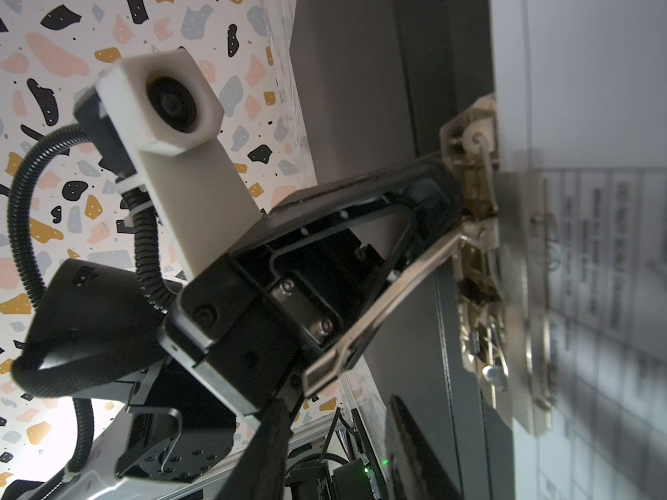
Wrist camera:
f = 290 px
sensor-to-point (357, 338) distance:
0.09 m
point (299, 483) distance to camera:
0.43 m
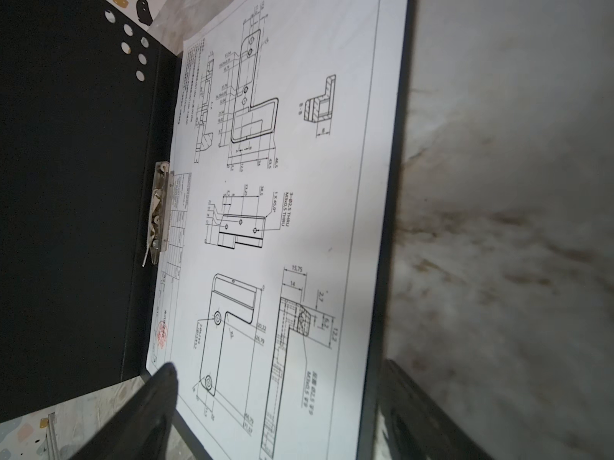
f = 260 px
sensor-to-point (384, 220) distance:
0.11 m
point (331, 258) distance to camera:
0.12 m
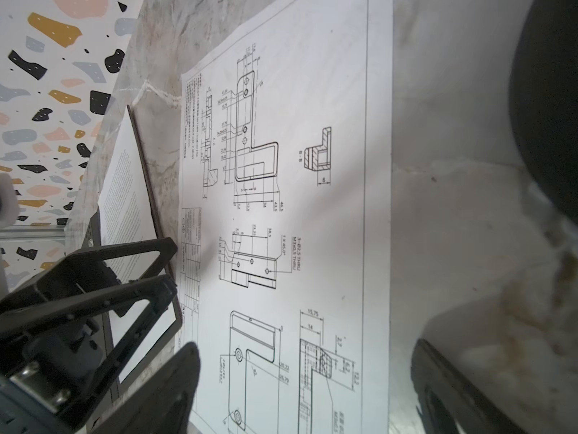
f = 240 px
sensor-to-point (306, 264) distance:
0.13 m
point (195, 234) distance to camera:
0.22 m
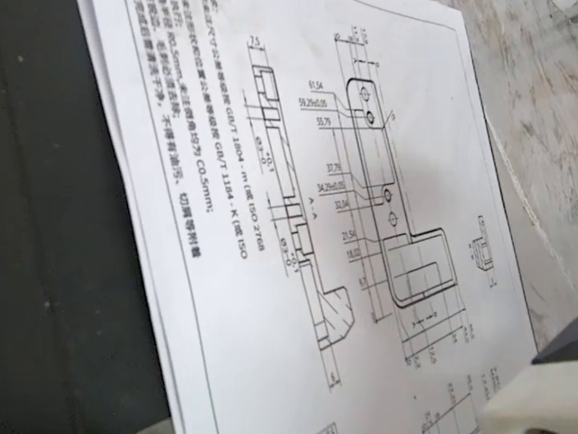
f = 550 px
sensor-to-point (61, 209) distance:
0.09 m
point (542, 186) distance to camera:
0.39 m
